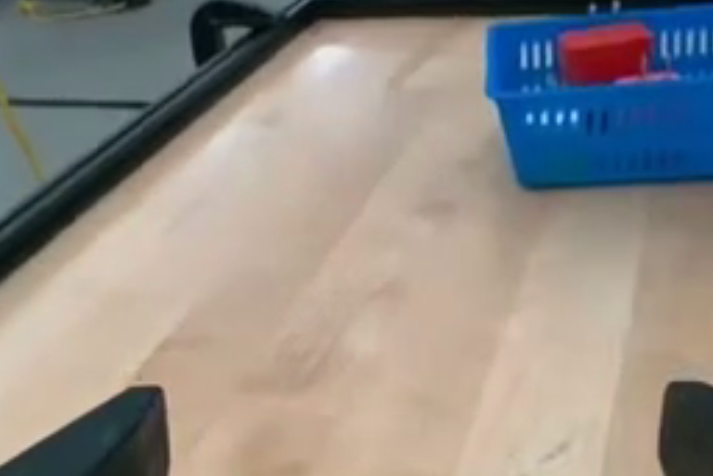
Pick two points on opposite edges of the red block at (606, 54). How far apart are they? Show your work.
Physical span ≈ 4.6 cm
Edges: (560, 60), (649, 49)
Span in pixels = √((649 − 560)² + (60 − 49)²) = 90 px
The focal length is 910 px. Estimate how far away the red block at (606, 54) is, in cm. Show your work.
Depth = focal length × physical span ÷ span in pixels = 910 × 4.6 ÷ 90 = 46.5 cm
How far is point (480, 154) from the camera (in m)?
0.501
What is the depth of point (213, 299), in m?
0.413
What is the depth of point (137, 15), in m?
4.065
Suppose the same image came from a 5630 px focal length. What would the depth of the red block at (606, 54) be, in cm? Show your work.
Depth = focal length × physical span ÷ span in pixels = 5630 × 4.6 ÷ 90 = 287.8 cm
